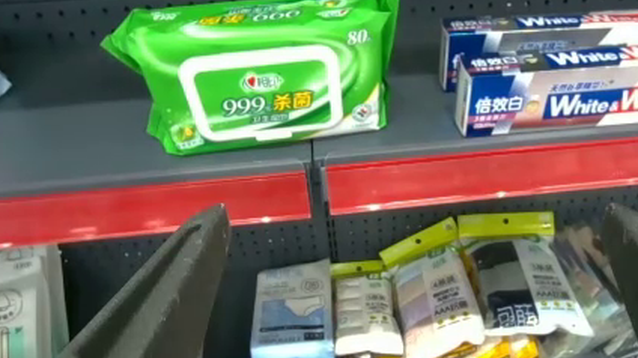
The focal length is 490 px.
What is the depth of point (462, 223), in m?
0.884
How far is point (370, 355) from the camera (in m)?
0.784
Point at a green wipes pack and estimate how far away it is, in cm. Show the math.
Position in the image: (264, 66)
Opposite edges: (146, 84), (388, 59)
Size in the image = sqrt((388 - 146)**2 + (84 - 59)**2) = 243 px
Physical size ~ 18.8 cm
Depth = focal length * physical size / size in the image = 490 * 18.8 / 243 = 37.9 cm
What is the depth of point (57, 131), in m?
0.455
